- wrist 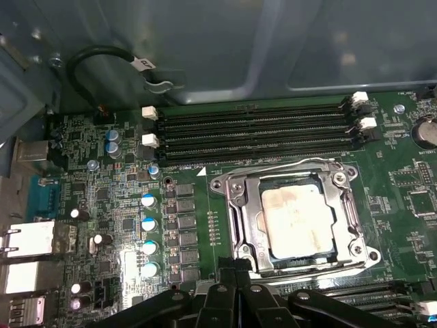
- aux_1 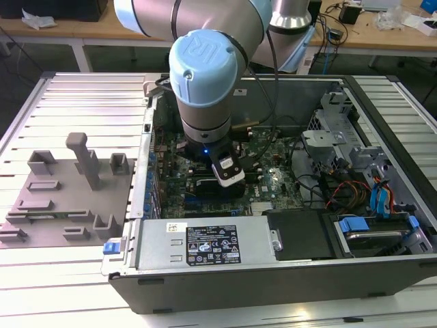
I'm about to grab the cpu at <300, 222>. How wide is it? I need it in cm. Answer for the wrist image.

That'd be about 4.5 cm.

